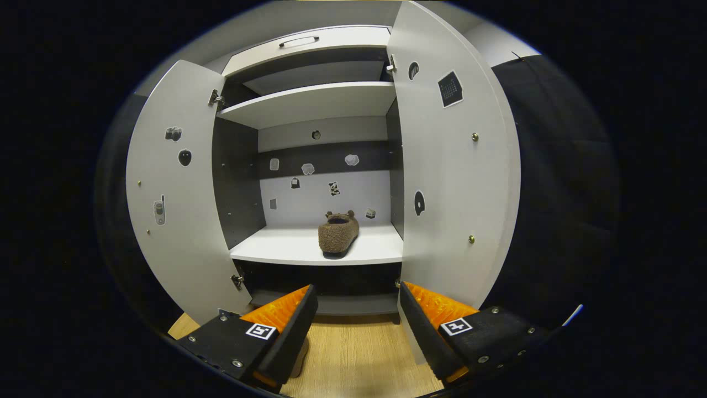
(1) What's the distance from my viewpoint to the spot at (378,226)? (in cm) Digits only.
Solution: 63.5
(2) farther from camera: the spot at (363,279) than the spot at (216,119)?
Solution: yep
(3) What depth does the camera see the spot at (250,172) at? (in cm) Digits only.
Solution: 59.5
(4) Could you estimate how far the spot at (216,250) is from the camera? (in cm) Digits only.
Solution: 36.2
(5) Depth estimate for the spot at (388,245), please. (in cm) Digits only.
Solution: 47.4
